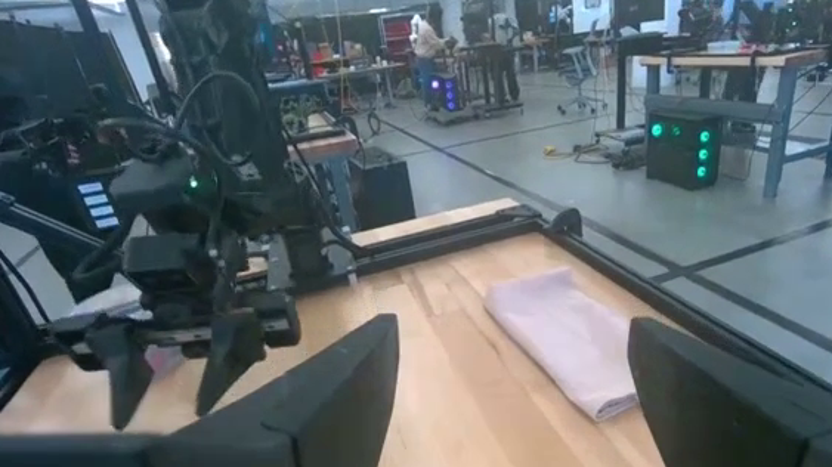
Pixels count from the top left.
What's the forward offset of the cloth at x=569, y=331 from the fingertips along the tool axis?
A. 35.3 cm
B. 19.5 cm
A. 35.3 cm
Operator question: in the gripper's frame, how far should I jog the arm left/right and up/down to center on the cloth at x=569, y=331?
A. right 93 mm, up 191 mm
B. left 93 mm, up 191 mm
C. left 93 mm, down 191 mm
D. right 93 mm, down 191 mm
D. right 93 mm, down 191 mm
